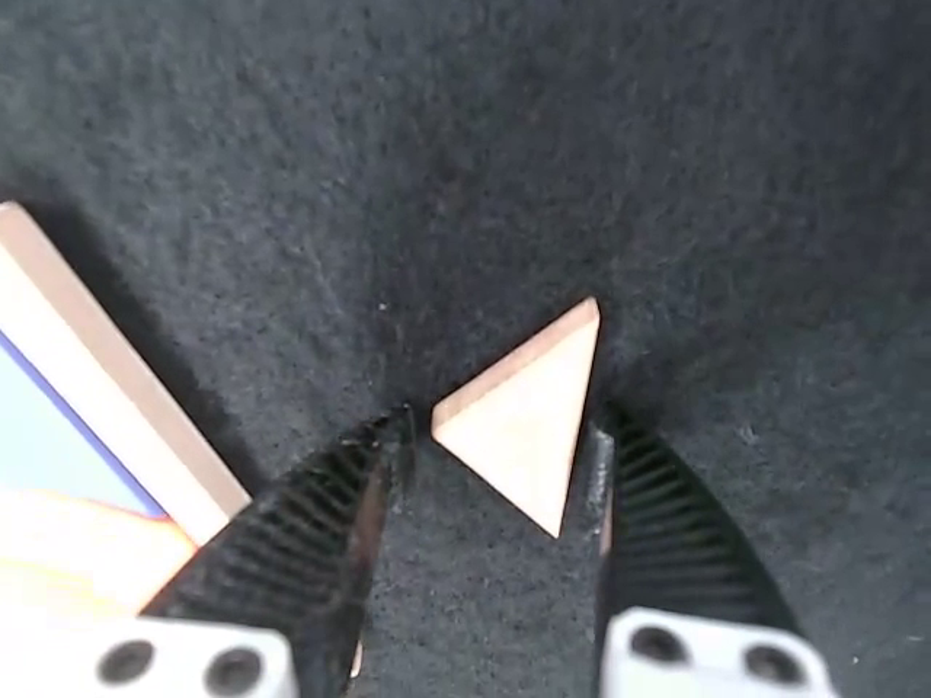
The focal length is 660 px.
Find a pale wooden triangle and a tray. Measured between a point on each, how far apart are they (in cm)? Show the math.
Pale wooden triangle: at (525, 413), depth ≈ 11.3 cm
Tray: at (101, 377), depth ≈ 10.3 cm
Difference in the image plane ≈ 6.8 cm
Depth difference = 11.3 - 10.3 = 1.0 cm
Distance = sqrt(difference in the image plane^2 + depth difference^2) = sqrt(6.8^2 + 1.0^2) = 6.9 cm
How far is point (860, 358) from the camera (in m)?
0.11
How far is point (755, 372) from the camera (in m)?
0.12
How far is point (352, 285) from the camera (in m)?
0.10
